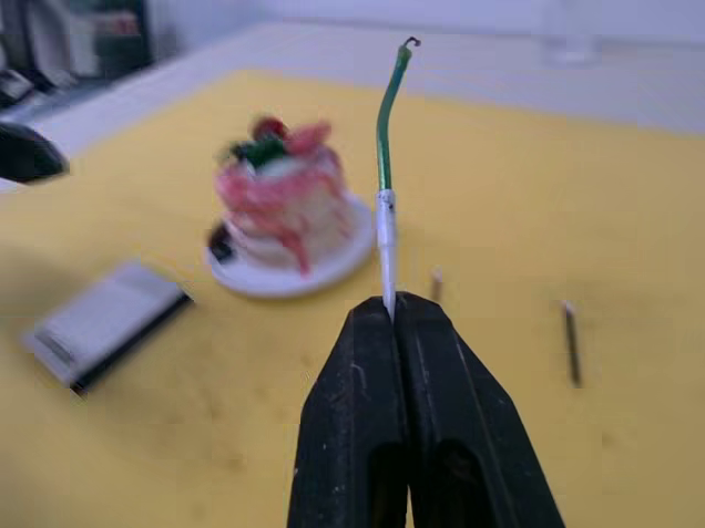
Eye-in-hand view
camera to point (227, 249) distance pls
316 mm
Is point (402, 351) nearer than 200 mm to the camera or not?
yes
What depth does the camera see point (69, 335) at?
276 mm
